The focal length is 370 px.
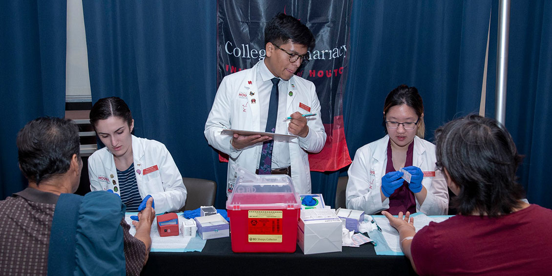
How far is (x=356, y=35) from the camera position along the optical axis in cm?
278

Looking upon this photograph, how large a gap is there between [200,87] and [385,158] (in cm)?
150

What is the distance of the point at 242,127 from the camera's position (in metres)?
2.46

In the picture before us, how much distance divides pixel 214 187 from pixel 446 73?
1.96 meters

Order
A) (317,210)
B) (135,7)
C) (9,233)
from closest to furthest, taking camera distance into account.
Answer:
(9,233)
(317,210)
(135,7)

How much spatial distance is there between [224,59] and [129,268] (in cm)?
187

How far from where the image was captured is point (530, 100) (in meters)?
2.88

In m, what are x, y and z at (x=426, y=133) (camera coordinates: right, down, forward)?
(1.19, -0.03, 2.91)

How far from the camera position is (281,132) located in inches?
97.0

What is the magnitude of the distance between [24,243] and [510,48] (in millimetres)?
3288

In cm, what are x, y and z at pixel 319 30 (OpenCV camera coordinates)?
(33, -83, 282)

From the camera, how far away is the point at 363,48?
2842mm

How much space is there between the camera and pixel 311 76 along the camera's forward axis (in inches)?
114

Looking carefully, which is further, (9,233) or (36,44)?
(36,44)

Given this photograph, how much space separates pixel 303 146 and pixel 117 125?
45.0 inches

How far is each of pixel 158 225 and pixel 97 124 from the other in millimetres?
733

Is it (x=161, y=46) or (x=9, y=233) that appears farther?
(x=161, y=46)

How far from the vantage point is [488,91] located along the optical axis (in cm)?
286

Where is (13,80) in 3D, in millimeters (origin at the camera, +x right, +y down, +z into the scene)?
(-1956, -430, 2736)

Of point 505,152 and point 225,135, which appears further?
point 225,135

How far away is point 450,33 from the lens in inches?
110

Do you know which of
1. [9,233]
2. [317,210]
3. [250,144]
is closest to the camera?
[9,233]

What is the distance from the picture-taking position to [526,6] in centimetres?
278
